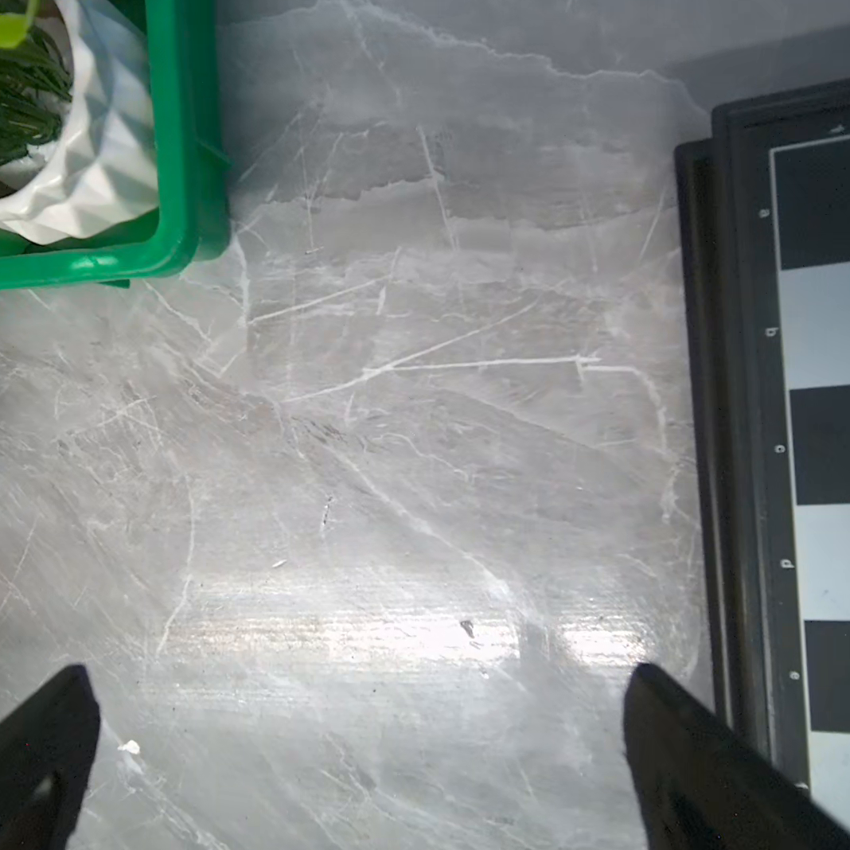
Q: Robot, how far forward along the gripper's pointing direction is the box at (180, 89) from your fingertips? (in cm)
A: Around 15.3 cm
Q: How far must the end effector travel sideways and vertically to aim directly at the box at (180, 89)? (in cm)
A: Left by 6.6 cm and up by 9.2 cm
